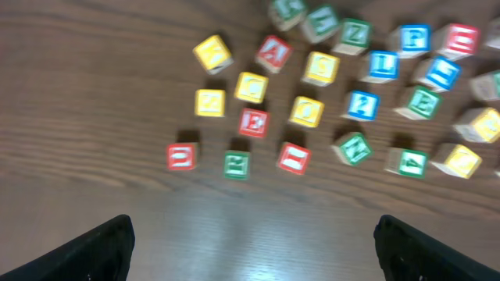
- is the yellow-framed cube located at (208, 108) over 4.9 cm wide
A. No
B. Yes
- A.
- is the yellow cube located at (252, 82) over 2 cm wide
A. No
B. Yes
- B.
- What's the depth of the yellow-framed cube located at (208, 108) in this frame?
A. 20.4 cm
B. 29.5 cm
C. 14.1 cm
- B.
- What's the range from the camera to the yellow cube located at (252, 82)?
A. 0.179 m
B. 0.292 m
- B.
